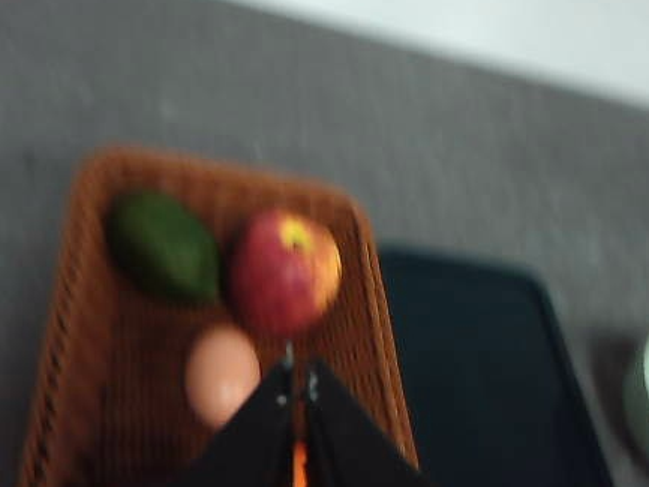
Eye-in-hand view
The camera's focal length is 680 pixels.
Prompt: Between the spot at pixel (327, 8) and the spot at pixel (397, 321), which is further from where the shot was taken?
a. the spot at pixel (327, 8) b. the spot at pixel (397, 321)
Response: a

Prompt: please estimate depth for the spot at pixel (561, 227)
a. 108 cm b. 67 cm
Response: b

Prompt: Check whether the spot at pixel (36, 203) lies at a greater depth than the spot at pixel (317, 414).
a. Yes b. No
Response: a

